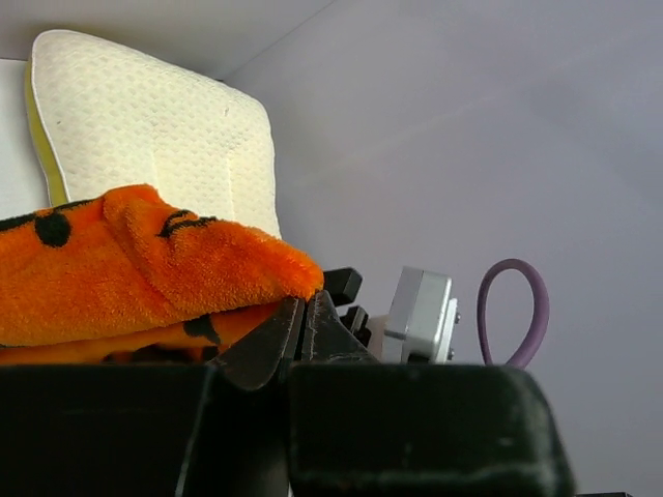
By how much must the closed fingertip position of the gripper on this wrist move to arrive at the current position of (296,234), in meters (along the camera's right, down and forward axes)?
(-0.050, -0.054, 0.689)

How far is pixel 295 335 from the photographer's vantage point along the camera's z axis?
0.321 feet

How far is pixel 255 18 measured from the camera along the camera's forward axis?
617 mm

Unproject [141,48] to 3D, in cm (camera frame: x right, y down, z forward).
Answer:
(-25.6, -28.7, 56.5)

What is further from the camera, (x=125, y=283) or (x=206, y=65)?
(x=206, y=65)

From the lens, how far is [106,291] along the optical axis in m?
0.146

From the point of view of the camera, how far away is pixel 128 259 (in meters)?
0.152

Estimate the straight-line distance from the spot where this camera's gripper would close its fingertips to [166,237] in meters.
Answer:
0.058

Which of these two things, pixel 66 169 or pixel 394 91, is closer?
pixel 66 169

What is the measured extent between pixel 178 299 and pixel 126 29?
20.13 inches

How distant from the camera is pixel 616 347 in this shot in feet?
2.094

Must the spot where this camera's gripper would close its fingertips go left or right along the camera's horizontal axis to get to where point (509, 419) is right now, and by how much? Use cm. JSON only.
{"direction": "right", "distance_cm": 2.0}

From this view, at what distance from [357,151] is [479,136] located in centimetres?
20.5

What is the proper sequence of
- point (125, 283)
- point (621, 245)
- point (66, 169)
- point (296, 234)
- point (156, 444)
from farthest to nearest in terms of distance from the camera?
point (296, 234), point (621, 245), point (66, 169), point (125, 283), point (156, 444)

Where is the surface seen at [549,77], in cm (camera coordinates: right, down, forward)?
(31.9, -24.8, 56.9)

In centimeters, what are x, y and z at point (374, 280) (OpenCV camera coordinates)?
(9.9, 5.4, 79.4)

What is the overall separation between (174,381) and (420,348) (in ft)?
0.682

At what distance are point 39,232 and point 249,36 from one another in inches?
24.44

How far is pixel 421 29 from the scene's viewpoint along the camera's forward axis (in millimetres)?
622

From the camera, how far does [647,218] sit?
0.567 meters

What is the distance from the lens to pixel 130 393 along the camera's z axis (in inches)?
1.29

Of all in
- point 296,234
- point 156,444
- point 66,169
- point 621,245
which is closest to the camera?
point 156,444

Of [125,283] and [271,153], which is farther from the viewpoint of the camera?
[271,153]

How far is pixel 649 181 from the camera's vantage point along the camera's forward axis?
1.816ft

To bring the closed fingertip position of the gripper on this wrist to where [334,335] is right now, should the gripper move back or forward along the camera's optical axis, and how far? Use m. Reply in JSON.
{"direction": "back", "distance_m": 0.053}

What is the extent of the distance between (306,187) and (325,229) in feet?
0.294

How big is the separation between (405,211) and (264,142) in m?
0.272
